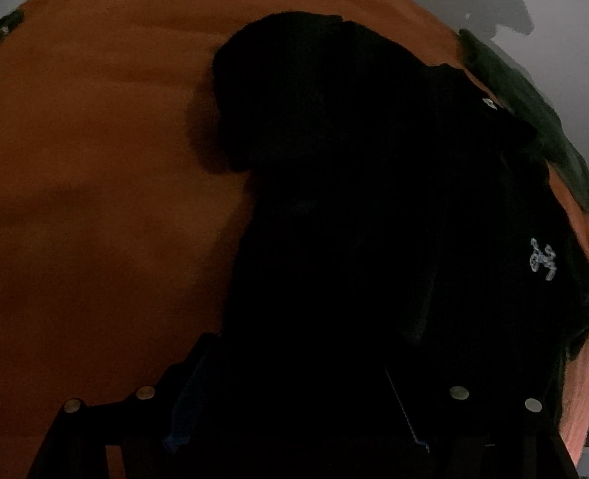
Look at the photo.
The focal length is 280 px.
Input: Give me the depth of the orange blanket located at column 79, row 181. Give it in cm. Just the number.
Output: 11.3
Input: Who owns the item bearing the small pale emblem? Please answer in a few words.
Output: The photo cannot show that.
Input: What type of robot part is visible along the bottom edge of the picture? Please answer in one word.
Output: Gripper
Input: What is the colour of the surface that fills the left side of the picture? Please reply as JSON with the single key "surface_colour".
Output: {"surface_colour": "orange"}
